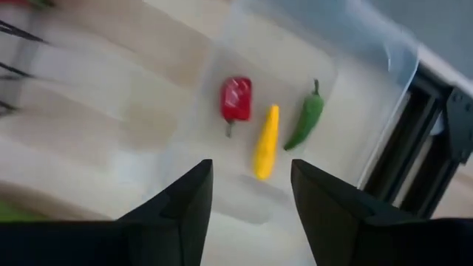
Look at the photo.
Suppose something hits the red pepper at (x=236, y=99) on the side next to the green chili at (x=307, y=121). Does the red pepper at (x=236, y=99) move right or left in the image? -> Left.
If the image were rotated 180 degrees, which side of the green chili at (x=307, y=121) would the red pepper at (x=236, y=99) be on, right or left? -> Right.
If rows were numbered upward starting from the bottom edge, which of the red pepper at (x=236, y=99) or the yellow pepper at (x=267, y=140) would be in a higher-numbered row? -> The red pepper.
